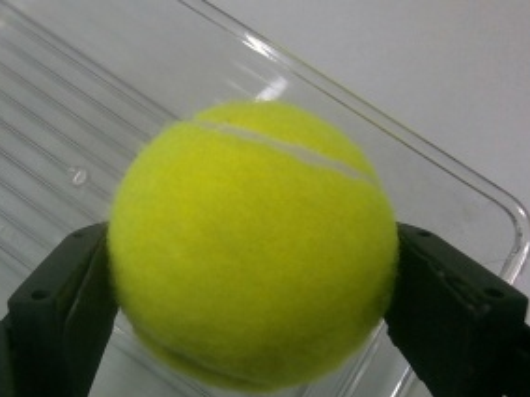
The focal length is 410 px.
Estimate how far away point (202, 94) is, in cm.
18.1
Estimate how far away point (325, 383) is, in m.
0.162
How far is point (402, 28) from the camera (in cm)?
19.3
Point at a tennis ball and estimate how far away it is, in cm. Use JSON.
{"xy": [252, 228], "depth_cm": 7.5}
